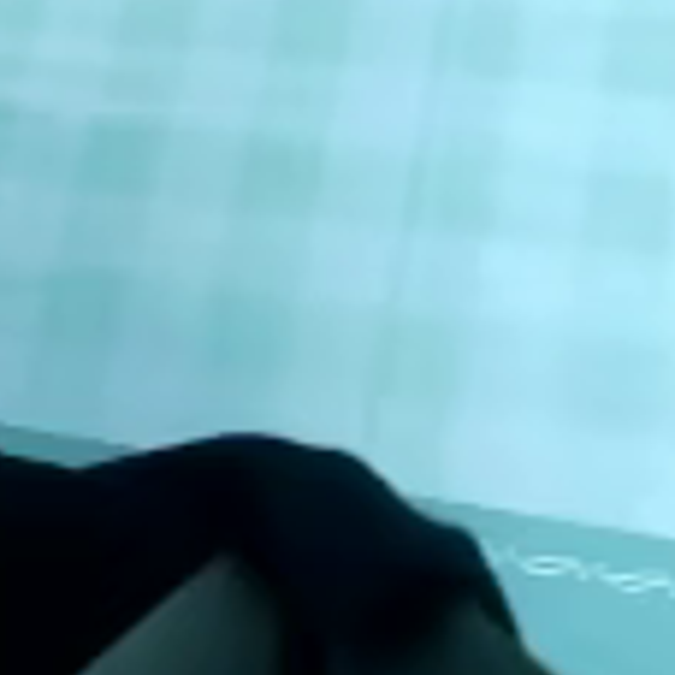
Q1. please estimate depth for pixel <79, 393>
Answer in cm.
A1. About 62.0 centimeters

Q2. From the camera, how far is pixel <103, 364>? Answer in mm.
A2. About 620 millimeters

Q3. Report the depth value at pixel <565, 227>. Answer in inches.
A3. About 23.8 inches

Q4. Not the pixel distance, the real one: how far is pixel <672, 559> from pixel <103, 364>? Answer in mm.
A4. About 262 millimeters

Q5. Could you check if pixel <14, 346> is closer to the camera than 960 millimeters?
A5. Yes

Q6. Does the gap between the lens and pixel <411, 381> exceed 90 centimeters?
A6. No

